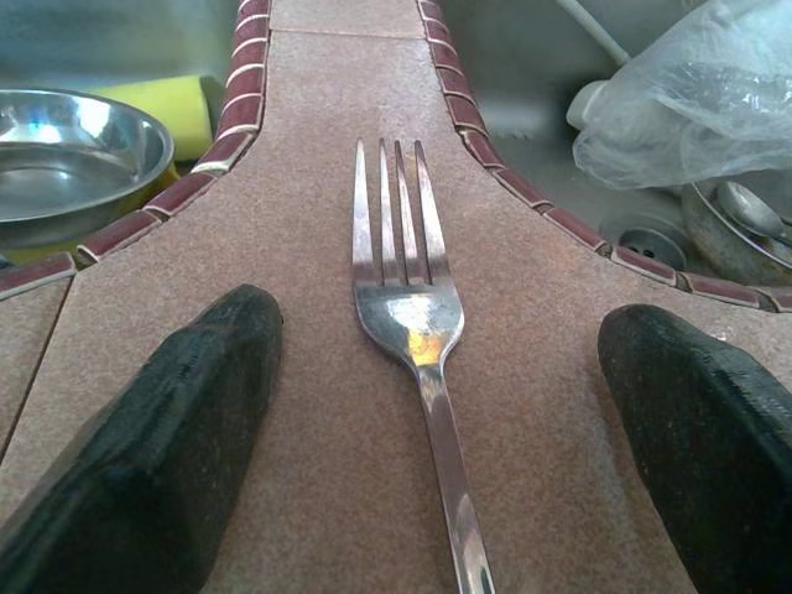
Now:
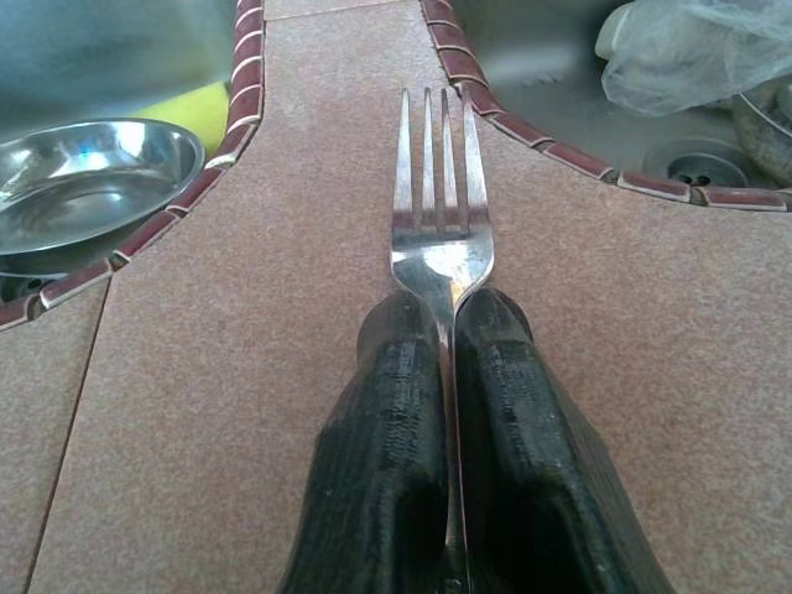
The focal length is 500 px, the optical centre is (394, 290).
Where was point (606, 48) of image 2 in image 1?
[577, 118]
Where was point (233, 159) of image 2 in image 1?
[226, 167]
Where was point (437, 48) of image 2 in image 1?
[444, 93]
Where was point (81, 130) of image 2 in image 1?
[36, 98]
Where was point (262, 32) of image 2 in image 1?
[267, 41]
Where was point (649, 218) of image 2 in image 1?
[640, 296]
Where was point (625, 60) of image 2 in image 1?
[595, 132]
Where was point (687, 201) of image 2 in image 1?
[673, 285]
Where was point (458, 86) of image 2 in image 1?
[463, 134]
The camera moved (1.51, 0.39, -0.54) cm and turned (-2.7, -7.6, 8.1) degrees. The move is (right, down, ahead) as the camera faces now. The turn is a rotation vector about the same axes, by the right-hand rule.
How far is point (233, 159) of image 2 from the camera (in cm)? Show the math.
Same point in image 1: (226, 167)
Lens distortion: small
Corrected for the turn = (226, 167) rotated by (2.7, 7.6, -8.1) degrees = (279, 167)
Shift in x = 279 - 233 = 46 px
Pixels from centre = 279 - 394 = -115 px
Depth = (focal length * move right - pixels from centre * move ahead) / shift = (500 * 1.51 - (-115) * (-0.54)) / 46 = (755 - 62.1) / 46 = 692.9 / 46 = 15.1 cm
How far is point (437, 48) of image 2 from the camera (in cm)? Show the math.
Same point in image 1: (444, 93)
Lens distortion: small
Corrected for the turn = (444, 93) rotated by (2.7, 7.6, -8.1) degrees = (482, 51)
Shift in x = 482 - 437 = 45 px
Pixels from centre = 482 - 394 = 88 px
Depth = (focal length * move right - pixels from centre * move ahead) / shift = (500 * 1.51 - 88 * (-0.54)) / 45 = (755 - (-47.52)) / 45 = 802.52 / 45 = 17.8 cm
